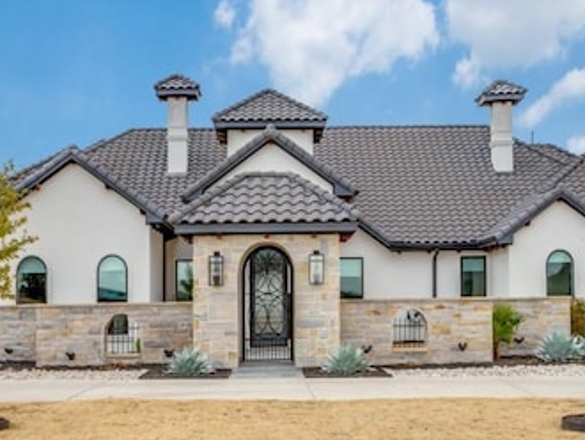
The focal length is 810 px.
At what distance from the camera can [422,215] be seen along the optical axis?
25.7m

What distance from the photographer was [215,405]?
12.8 m

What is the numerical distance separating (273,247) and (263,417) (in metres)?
7.18

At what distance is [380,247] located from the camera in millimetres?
24892

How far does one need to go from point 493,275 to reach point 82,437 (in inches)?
652

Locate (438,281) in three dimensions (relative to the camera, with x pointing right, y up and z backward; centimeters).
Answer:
(451, -189, -2489)

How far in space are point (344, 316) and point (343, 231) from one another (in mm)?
2440

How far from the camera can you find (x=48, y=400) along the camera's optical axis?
14.0m

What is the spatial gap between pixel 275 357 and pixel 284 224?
3667 mm

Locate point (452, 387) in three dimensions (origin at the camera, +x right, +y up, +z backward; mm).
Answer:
(2980, -3112, -14904)

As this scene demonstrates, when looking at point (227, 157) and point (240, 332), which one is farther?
point (227, 157)

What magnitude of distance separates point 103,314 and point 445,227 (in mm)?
11072

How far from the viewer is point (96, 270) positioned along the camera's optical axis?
22992 mm

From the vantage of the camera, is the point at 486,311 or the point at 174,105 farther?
the point at 174,105

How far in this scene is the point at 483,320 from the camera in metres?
19.4

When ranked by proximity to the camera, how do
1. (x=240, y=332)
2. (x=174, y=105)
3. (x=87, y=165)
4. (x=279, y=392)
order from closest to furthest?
(x=279, y=392)
(x=240, y=332)
(x=87, y=165)
(x=174, y=105)

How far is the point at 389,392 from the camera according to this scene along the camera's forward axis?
14.3m

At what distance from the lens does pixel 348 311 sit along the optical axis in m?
19.3

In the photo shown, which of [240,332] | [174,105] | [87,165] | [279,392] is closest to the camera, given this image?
[279,392]

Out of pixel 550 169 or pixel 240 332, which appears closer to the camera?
pixel 240 332

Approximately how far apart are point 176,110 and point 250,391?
14.8 m

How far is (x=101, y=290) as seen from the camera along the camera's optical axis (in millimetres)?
23032

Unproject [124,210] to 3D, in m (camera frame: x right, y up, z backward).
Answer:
(-4.73, 0.27, -23.14)
